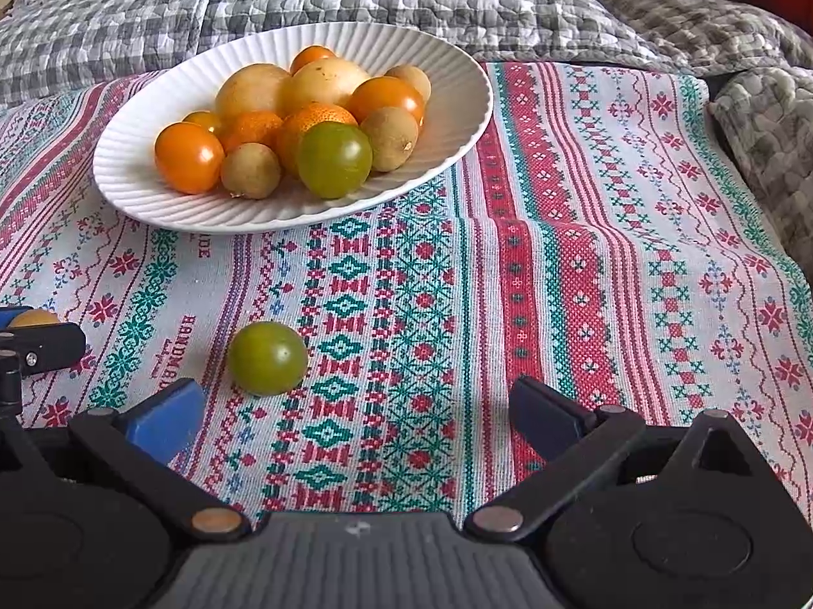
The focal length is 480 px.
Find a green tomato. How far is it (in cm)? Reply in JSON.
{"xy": [268, 358], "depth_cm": 15.6}
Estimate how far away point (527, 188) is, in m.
0.23
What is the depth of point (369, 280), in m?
0.20
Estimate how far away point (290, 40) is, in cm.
30.4
